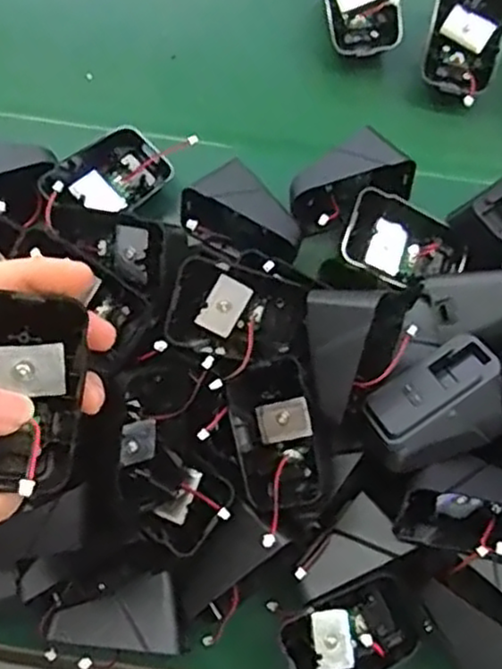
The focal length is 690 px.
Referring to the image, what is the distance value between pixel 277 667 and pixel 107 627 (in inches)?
3.60

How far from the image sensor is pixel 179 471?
14.12 inches

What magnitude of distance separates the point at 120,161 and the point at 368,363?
18.5 centimetres

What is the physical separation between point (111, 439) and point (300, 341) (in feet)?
0.348

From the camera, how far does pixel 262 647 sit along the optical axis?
36.3 cm

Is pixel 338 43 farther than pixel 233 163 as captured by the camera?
Yes

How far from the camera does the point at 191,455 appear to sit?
356mm

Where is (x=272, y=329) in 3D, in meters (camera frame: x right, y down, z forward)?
(0.011, -0.003, 0.357)

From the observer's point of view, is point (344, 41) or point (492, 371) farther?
point (344, 41)

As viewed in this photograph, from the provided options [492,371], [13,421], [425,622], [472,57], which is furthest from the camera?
[472,57]

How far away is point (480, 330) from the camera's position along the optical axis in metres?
0.339

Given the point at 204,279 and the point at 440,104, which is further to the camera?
the point at 440,104

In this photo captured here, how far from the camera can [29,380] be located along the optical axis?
0.254 m

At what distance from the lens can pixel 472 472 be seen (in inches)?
12.46

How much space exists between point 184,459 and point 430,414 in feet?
0.414

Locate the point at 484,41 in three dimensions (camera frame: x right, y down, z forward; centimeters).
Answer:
(14.3, -17.9, 42.6)

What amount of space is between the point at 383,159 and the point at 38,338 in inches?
8.44

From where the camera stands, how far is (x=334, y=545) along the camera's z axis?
0.344 meters

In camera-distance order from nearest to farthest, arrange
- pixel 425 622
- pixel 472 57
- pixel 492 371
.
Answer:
pixel 492 371
pixel 425 622
pixel 472 57

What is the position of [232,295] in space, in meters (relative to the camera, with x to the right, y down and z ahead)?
(-0.009, -0.020, 0.345)

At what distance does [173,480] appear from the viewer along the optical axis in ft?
1.174

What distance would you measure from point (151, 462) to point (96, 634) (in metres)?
0.085

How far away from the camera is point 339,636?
352 mm
